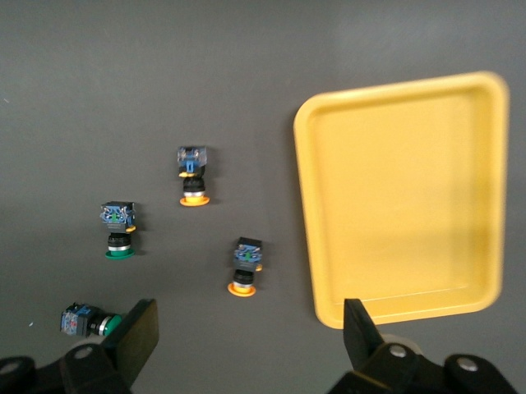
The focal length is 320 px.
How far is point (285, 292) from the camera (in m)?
0.49
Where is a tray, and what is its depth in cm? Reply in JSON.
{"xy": [403, 160], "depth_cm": 43.9}
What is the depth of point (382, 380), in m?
0.09
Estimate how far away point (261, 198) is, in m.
0.46
